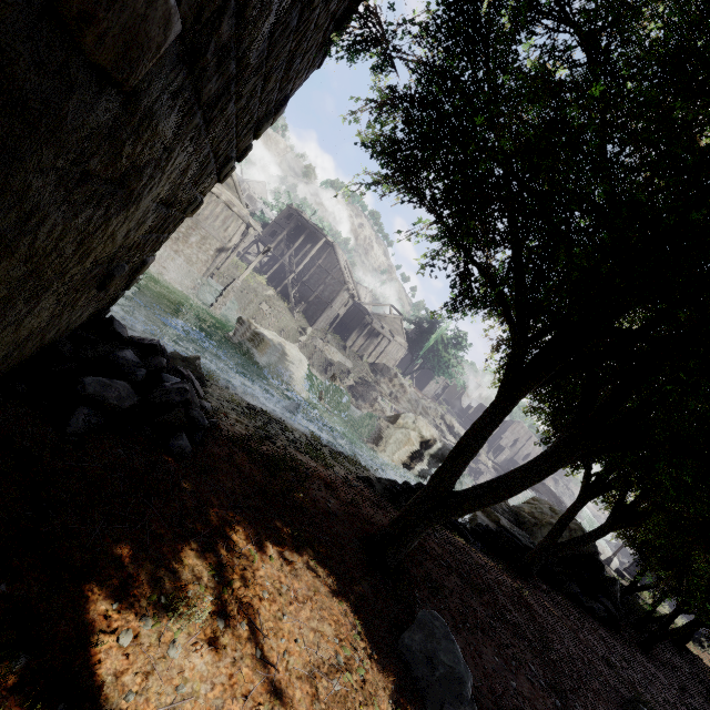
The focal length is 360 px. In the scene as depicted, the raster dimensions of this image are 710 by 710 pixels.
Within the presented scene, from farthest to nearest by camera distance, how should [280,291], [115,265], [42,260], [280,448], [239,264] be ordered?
1. [280,291]
2. [239,264]
3. [280,448]
4. [115,265]
5. [42,260]

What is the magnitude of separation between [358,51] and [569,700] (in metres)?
11.5

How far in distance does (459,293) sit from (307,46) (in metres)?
4.72

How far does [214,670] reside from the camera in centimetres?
271

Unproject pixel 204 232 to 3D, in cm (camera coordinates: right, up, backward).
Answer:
(-1124, 917, -2655)

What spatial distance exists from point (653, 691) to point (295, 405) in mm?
15104

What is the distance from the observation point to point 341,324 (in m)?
52.7

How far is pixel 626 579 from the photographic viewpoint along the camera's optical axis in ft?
138

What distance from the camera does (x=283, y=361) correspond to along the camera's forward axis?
21.8 meters

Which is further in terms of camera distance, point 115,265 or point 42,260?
point 115,265

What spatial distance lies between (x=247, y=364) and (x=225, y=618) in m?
16.8

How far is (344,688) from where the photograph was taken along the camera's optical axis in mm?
3334

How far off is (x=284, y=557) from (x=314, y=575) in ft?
1.45

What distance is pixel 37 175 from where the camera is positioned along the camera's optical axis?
5.09 ft

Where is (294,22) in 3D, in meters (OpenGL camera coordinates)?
(-0.53, 2.89, -3.09)

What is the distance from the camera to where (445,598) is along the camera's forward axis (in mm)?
6348

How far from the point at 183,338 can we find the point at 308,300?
27.2m

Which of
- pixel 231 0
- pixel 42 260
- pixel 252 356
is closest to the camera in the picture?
pixel 231 0

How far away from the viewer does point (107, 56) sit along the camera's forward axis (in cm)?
128

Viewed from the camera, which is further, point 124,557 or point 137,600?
point 124,557

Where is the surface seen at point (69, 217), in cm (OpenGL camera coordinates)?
(-172, 82, -214)

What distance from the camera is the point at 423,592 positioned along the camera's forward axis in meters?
5.97
